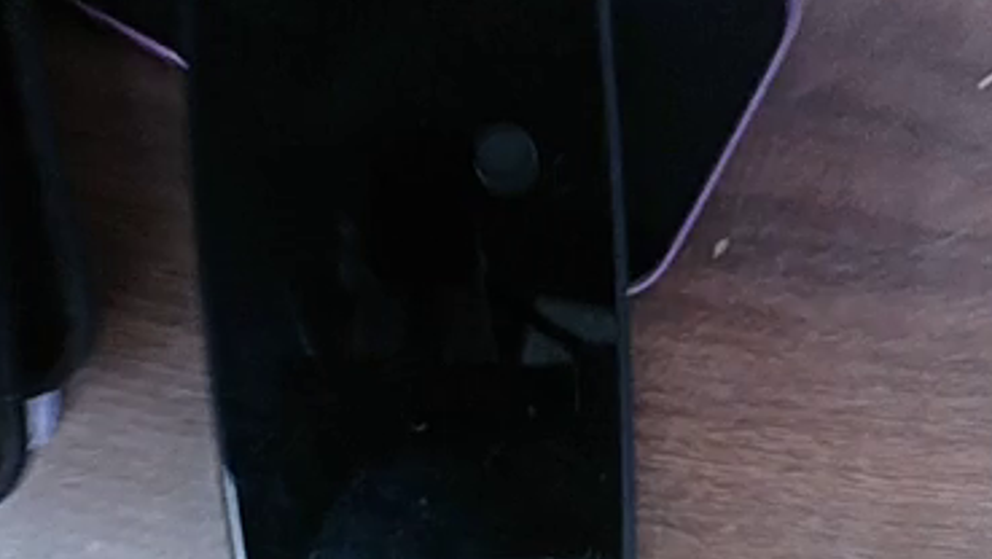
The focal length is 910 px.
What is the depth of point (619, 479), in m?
0.157
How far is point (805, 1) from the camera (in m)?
0.163
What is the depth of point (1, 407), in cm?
12.6
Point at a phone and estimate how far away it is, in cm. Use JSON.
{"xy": [409, 176], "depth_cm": 15.2}
